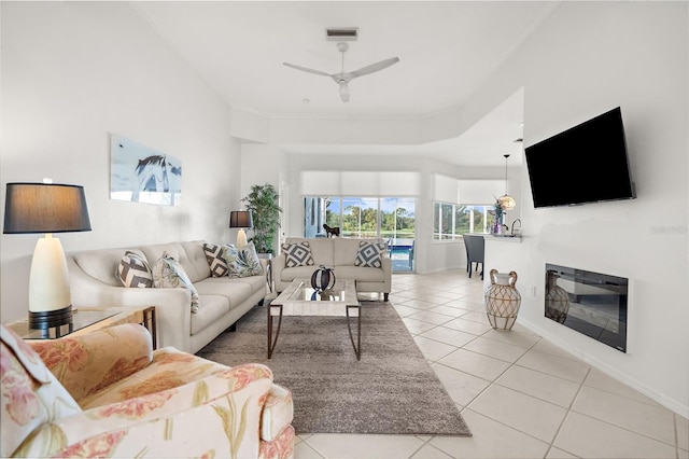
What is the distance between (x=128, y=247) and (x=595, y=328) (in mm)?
4177

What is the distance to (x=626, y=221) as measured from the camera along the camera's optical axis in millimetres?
2346

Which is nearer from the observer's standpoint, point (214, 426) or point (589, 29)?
point (214, 426)

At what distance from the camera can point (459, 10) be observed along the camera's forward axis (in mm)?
3096

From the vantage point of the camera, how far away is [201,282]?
357 cm

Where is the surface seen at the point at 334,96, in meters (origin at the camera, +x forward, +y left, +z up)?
(5.25, 0.16, 2.14)

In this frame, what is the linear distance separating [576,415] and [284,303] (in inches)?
81.5

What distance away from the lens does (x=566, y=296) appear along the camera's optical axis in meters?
2.96

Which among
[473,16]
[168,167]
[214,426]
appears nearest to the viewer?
[214,426]

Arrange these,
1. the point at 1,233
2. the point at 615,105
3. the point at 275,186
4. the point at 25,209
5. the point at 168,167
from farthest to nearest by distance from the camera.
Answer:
the point at 275,186 > the point at 168,167 > the point at 615,105 > the point at 1,233 > the point at 25,209

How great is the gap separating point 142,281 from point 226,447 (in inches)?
73.5

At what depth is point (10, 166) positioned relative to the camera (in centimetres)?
204

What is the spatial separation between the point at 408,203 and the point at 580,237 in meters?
4.94

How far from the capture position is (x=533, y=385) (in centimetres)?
228

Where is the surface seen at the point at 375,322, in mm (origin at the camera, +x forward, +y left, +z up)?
(3639, -343, -1040)

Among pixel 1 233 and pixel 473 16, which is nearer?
pixel 1 233

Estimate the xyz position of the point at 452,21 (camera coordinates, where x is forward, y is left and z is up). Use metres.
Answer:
(3.27, -1.09, 2.09)

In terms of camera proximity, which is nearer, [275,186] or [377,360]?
[377,360]

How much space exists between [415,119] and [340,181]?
216 cm

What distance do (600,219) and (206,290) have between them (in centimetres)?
351

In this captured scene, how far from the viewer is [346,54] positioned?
396cm

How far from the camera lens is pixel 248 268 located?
12.9 feet

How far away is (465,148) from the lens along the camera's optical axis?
6570 millimetres
